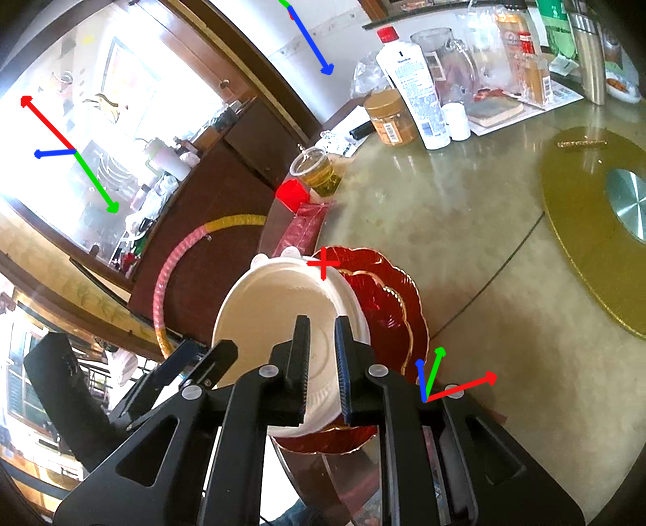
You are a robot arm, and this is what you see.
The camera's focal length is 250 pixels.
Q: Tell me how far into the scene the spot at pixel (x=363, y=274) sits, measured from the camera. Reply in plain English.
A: I'd estimate 240 mm.
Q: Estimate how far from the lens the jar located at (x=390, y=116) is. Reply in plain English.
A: Depth: 314 mm.
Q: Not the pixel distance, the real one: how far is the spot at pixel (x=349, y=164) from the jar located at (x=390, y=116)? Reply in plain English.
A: Just about 148 mm.
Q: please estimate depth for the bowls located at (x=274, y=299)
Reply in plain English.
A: 223 mm or so.
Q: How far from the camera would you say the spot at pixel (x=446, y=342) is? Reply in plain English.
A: Approximately 220 mm.
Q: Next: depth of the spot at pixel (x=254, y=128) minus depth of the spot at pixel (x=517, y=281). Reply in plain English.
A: 992 mm behind.
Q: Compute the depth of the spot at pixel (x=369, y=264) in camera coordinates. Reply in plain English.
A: The spot at pixel (x=369, y=264) sits about 233 mm away.
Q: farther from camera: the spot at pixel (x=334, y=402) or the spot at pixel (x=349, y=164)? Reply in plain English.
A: the spot at pixel (x=349, y=164)
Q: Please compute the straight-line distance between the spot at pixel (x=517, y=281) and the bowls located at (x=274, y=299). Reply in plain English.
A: About 249 mm.
